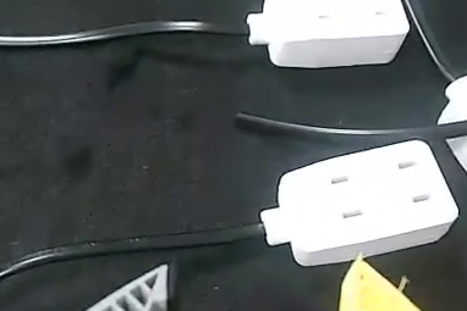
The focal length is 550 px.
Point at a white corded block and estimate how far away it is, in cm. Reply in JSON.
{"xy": [318, 21], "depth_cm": 20.3}
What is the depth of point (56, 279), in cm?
18.3
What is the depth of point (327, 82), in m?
0.213
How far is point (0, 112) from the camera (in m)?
0.211
